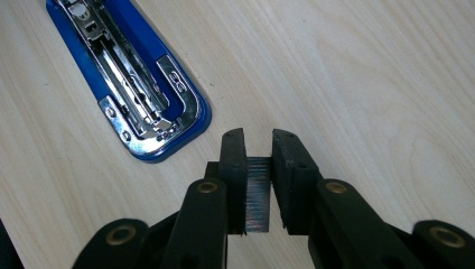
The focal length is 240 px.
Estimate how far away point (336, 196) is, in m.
0.068
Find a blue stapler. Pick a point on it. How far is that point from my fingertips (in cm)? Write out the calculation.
Where the fingertips would meet: at (256, 148), depth ≈ 11.2 cm
Blue stapler: at (154, 107), depth ≈ 14.8 cm
Forward = object depth − fingertip depth = 14.8 − 11.2 = 3.6 cm
Right of the fingertips ≈ -6.0 cm
Down from the fingertips ≈ -2.3 cm
Total distance = √(forward² + right² + down²) = √(3.6² + (-6.0)² + (-2.3)²) = 7.4 cm
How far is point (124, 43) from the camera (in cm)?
15.0
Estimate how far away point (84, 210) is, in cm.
15.8
